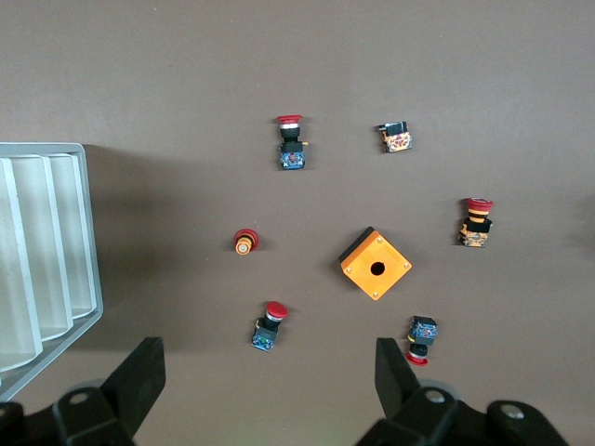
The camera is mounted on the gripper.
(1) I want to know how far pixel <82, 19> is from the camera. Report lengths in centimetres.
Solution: Pixel <82, 19> sits about 50.4 cm away.
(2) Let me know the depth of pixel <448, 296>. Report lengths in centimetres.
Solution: About 61.6 cm.
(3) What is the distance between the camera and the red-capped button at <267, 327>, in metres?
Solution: About 0.594 m.
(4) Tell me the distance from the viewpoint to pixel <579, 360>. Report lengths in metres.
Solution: That's 0.650 m.
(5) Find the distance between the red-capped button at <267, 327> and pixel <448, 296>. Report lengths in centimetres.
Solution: Best guess: 31.3 cm.
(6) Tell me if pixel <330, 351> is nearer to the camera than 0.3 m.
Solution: No.
